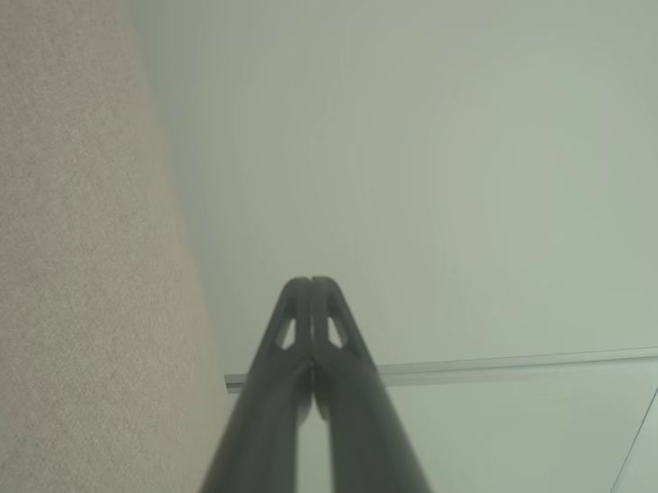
**Question:** how far is the point at [369, 102] from the point at [408, 186] in real life
[cm]
**Answer:** About 15.7 cm.

**Question:** depth of the point at [551, 488]
[cm]
**Answer:** Roughly 117.7 cm from the viewpoint.

**Question:** What's the distance from my viewpoint to the point at [408, 186]? [cm]
**Answer:** Roughly 76.9 cm from the viewpoint.

**Question:** Judging by depth only, is the point at [369, 102] nearer to the viewer than the point at [10, 213]? True or false?
**Answer:** False

